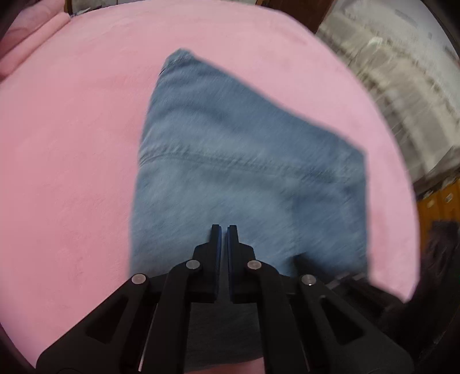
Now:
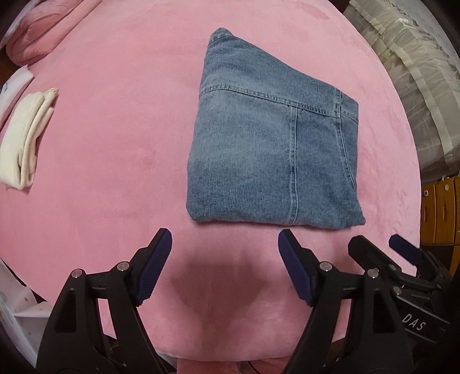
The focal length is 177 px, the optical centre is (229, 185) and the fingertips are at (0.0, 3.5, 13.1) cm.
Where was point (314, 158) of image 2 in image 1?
[321, 248]
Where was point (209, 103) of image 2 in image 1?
[150, 184]
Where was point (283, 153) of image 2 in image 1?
[280, 256]
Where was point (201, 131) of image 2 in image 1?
[139, 247]
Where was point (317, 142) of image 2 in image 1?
[323, 222]
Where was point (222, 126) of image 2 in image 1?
[175, 237]
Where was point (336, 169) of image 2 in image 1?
[348, 254]
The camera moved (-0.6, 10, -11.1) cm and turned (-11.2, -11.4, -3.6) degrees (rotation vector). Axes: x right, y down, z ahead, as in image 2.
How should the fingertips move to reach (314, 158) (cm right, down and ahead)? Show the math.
In image 1: (321, 248)
Lens distortion: too large to triangulate
Depth by eye ≈ 28.4 cm
Right of the camera ≈ 15.0 cm
Down from the camera ≈ -4.7 cm
Offset = (right, down, depth) - fingertips = (15.0, -4.7, 28.4) - (0.0, 3.5, 13.1) = (15.0, -8.2, 15.3) cm
Is that point where the fingertips would close? no
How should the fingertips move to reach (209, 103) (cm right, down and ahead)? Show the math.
In image 1: (150, 184)
Lens distortion: too large to triangulate
Depth by eye ≈ 26.3 cm
Right of the camera ≈ -3.2 cm
Down from the camera ≈ -13.3 cm
Offset = (right, down, depth) - fingertips = (-3.2, -13.3, 26.3) - (0.0, 3.5, 13.1) = (-3.2, -16.8, 13.2) cm
Is that point where the fingertips would close? no
